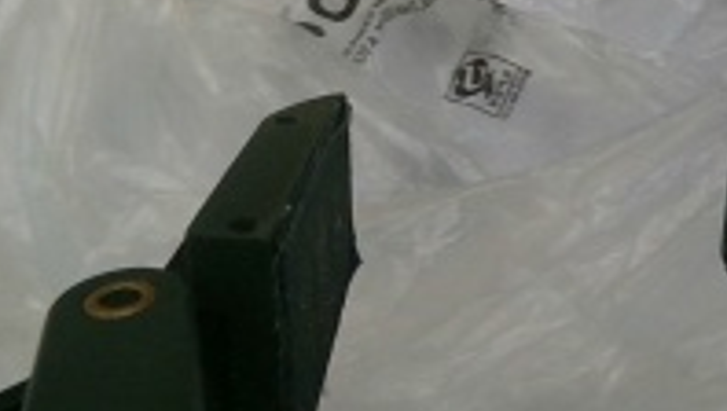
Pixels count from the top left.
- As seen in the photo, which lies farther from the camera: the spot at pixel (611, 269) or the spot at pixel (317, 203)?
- the spot at pixel (611, 269)
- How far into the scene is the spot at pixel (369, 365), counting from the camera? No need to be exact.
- 0.19 metres
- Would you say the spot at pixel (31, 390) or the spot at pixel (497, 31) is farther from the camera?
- the spot at pixel (497, 31)
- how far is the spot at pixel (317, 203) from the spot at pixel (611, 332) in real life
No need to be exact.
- 0.13 metres
